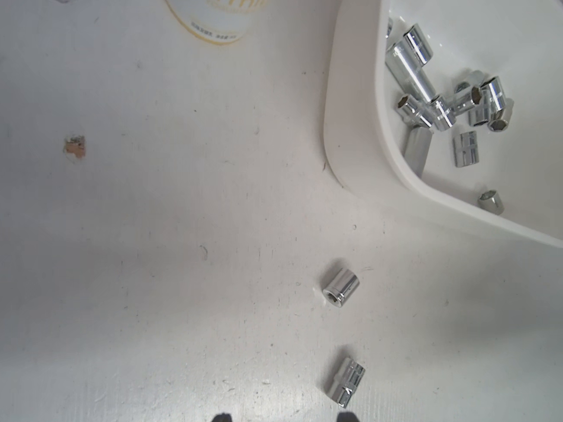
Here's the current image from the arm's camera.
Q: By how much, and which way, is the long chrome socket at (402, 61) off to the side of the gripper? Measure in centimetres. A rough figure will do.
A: Right by 11 centimetres
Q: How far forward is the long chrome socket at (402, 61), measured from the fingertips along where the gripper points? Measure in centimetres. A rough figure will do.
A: 21 centimetres
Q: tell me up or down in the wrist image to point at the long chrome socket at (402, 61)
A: Up
